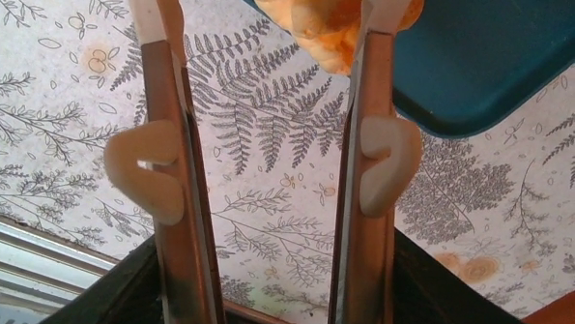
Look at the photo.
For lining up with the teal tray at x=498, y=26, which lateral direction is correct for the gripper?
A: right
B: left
A: right
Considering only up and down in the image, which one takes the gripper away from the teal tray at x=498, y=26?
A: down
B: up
A: down
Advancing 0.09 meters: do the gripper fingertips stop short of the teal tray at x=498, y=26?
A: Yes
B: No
A: Yes
